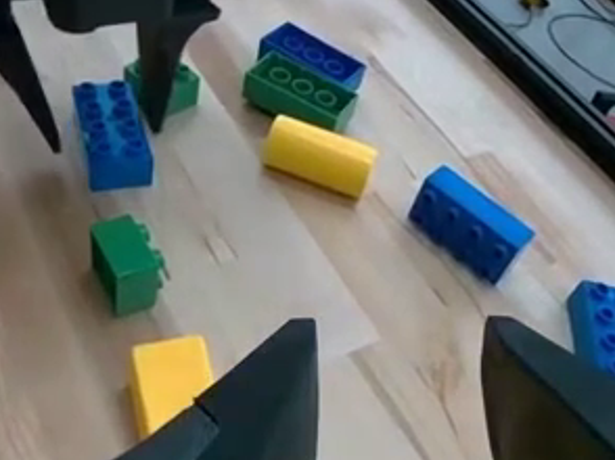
Does nudging the blue block located at [463, 220] toward the left edge of the picture mean closing in on the green brick located at [287, 90] sideways?
=> Yes.
If the arm picks up the green brick located at [287, 90] and sets it down on the blue block located at [463, 220], is its sideways motion in the image leftward?
=> No.
